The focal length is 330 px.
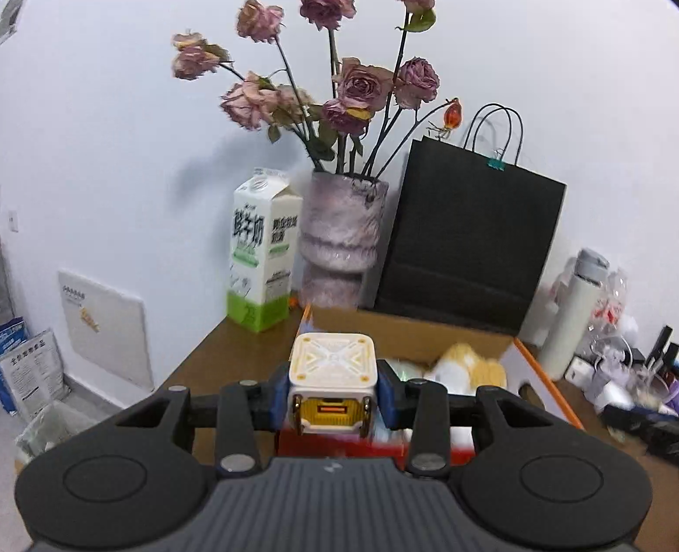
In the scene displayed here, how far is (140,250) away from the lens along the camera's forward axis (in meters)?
0.706

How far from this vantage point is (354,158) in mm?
442

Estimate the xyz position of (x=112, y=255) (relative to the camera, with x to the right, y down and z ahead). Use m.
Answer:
(-0.611, -0.060, 0.728)

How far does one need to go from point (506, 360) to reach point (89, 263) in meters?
1.051

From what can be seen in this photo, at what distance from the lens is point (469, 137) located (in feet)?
1.672

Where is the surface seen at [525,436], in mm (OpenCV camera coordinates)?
(44, 37, 61)

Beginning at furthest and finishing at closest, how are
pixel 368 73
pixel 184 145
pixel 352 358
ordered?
1. pixel 184 145
2. pixel 368 73
3. pixel 352 358

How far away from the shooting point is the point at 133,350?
816 millimetres

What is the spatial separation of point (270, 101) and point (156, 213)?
0.465 m

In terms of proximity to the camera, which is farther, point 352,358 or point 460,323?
point 460,323

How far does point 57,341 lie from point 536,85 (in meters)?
1.688

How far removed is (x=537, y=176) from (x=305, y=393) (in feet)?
1.606

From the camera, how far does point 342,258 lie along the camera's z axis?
0.498 meters

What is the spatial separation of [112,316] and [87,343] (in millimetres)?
237

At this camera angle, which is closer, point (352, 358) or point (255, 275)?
point (352, 358)

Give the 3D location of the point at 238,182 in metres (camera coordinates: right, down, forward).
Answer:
(-0.202, -0.188, 0.615)

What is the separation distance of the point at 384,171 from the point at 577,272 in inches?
15.07

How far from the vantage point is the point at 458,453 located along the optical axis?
228mm

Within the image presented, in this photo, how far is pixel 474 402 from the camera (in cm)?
9.4

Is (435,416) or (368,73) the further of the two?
(368,73)

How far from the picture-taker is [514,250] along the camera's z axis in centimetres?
46.0

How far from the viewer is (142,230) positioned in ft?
2.253

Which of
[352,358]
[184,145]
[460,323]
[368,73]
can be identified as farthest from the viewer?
[184,145]
